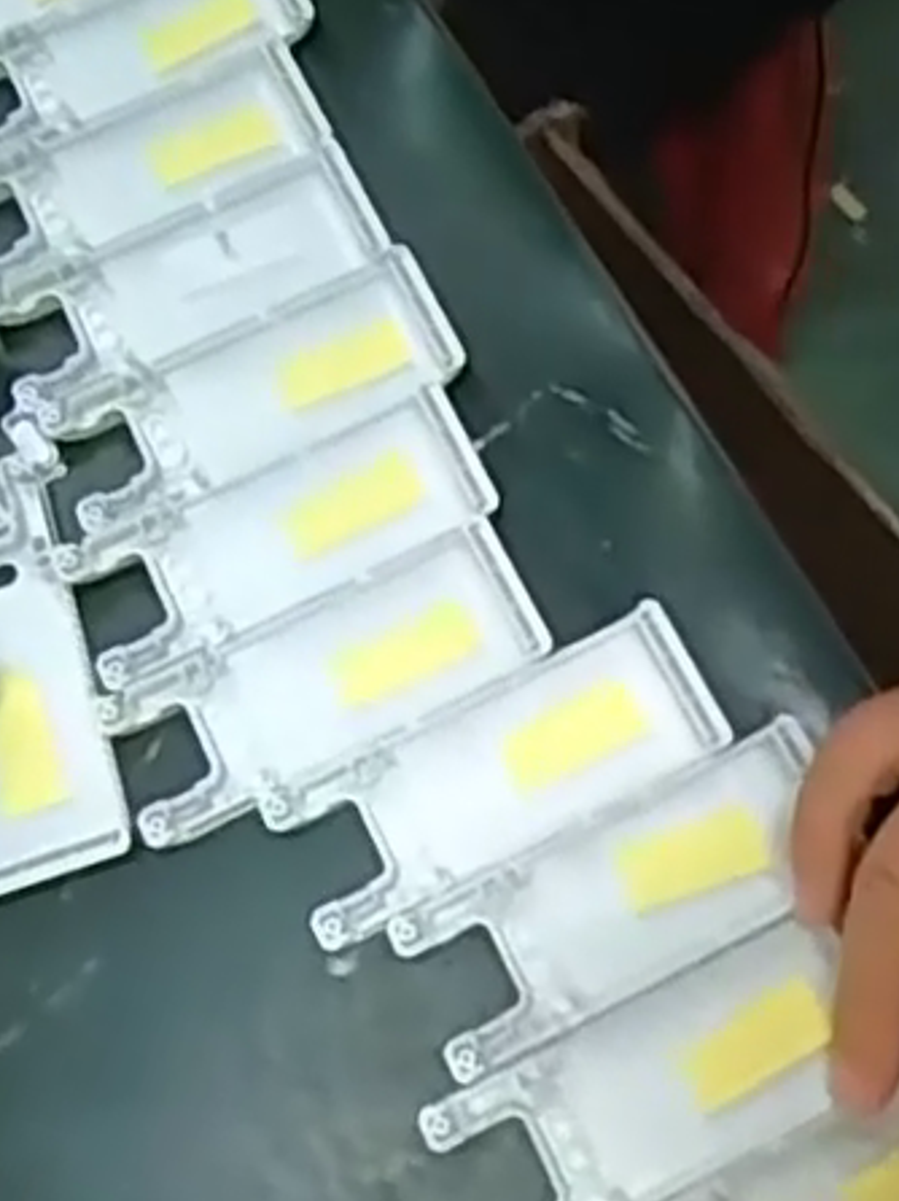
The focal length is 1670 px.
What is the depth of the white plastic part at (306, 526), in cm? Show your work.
Edges: (99, 659), (492, 483)
True size ≈ 10.8 cm
Apparent size = √((492 - 99)² + (659 - 483)²) = 431 px
Depth = focal length · true size / apparent size = 1670 · 10.8 / 431 = 41.8 cm
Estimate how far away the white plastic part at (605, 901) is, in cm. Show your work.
Edges: (793, 721), (457, 1083)
True size ≈ 11.3 cm
Apparent size = √((793 - 457)² + (1083 - 721)²) = 494 px
Depth = focal length · true size / apparent size = 1670 · 11.3 / 494 = 38.2 cm
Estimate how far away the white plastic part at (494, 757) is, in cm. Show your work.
Edges: (310, 925), (713, 694)
True size ≈ 11.1 cm
Apparent size = √((713 - 310)² + (925 - 694)²) = 465 px
Depth = focal length · true size / apparent size = 1670 · 11.1 / 465 = 39.9 cm
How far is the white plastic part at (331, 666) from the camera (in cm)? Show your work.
Edges: (138, 819), (545, 625)
True size ≈ 11.0 cm
Apparent size = √((545 - 138)² + (819 - 625)²) = 451 px
Depth = focal length · true size / apparent size = 1670 · 11.0 / 451 = 40.7 cm
